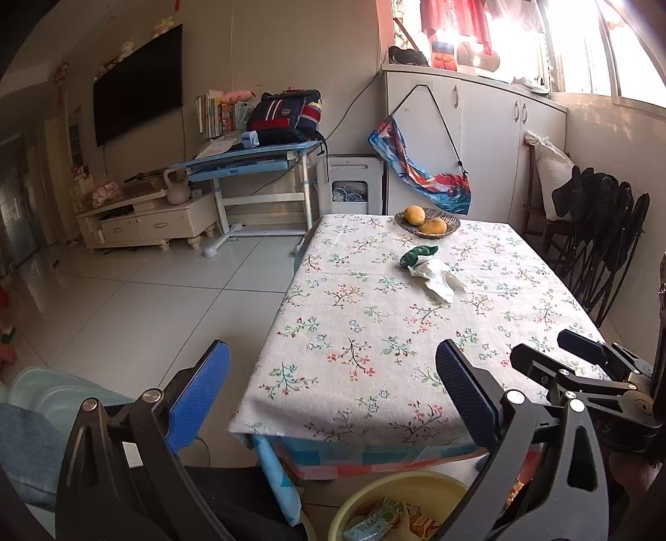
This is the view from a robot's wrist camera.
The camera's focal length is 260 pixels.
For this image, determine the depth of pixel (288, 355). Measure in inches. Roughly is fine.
Somewhere near 11 inches.
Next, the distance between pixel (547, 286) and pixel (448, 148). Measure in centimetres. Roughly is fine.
Looks like 108 centimetres.
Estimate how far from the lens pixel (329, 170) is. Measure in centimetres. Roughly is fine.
Around 131 centimetres.
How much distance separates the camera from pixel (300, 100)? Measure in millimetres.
About 1026 millimetres from the camera.
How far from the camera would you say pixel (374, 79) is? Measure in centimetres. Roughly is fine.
About 118 centimetres from the camera.
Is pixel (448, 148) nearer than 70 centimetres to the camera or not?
no
